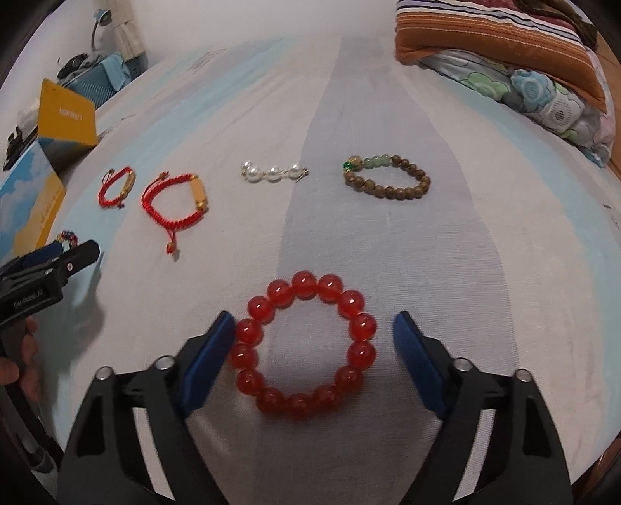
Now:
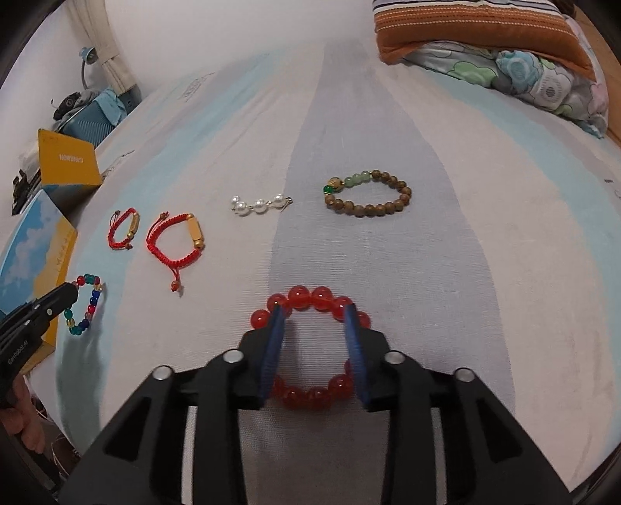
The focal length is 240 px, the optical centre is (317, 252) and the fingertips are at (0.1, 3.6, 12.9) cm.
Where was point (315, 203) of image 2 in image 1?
[333, 179]
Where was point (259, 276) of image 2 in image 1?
[270, 245]
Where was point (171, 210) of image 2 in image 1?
[173, 171]
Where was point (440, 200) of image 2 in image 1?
[456, 195]
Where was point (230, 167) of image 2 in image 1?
[240, 135]
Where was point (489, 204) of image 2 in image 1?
[500, 207]
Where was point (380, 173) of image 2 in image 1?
[401, 159]
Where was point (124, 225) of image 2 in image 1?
[118, 183]
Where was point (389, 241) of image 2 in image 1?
[407, 226]
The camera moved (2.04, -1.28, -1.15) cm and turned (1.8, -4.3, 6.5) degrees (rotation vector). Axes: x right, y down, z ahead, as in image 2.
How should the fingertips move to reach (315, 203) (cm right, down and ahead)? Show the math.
Match in image 1: (333, 179)
Lens distortion: small
With the camera's turn undone = (333, 179) rotated by (-1.8, 4.3, -6.5) degrees = (343, 184)
Disparity in x = 343 - 315 = 28 px
Pixels from centre = 343 - 317 = 26 px
Depth = (focal length × move right - pixels from centre × move ahead) / disparity = (240 × 2.04 - 26 × (-1.15)) / 28 = (489.6 - (-29.9)) / 28 = 519.5 / 28 = 18.6 cm
Right of the camera = (x - centre x) × depth / focal length = (315 - 317) × 18.6 / 240 = -0.2 cm
Down from the camera = (y - centre y) × depth / focal length = (203 - 252) × 18.6 / 240 = -3.8 cm
Offset = (right, down, depth) - fingertips = (-0.2, -3.8, 18.6) - (0.1, 3.6, 12.9) = (-0.3, -7.4, 5.7) cm
Between the fingers? no
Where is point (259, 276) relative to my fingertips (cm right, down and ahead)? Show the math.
Match in image 1: (270, 245)
Lens distortion: small
With the camera's turn undone = (270, 245) rotated by (-1.8, 4.3, -6.5) degrees = (288, 257)
Disparity in x = 288 - 259 = 29 px
Pixels from centre = 288 - 317 = -29 px
Depth = (focal length × move right - pixels from centre × move ahead) / disparity = (240 × 2.04 - (-29) × (-1.15)) / 29 = (489.6 - 33.35) / 29 = 456.25 / 29 = 15.7 cm
Right of the camera = (x - centre x) × depth / focal length = (259 - 317) × 15.7 / 240 = -3.8 cm
Down from the camera = (y - centre y) × depth / focal length = (276 - 252) × 15.7 / 240 = 1.6 cm
Offset = (right, down, depth) - fingertips = (-3.8, 1.6, 15.7) - (0.1, 3.6, 12.9) = (-3.9, -2.0, 2.8) cm
Between the fingers? no
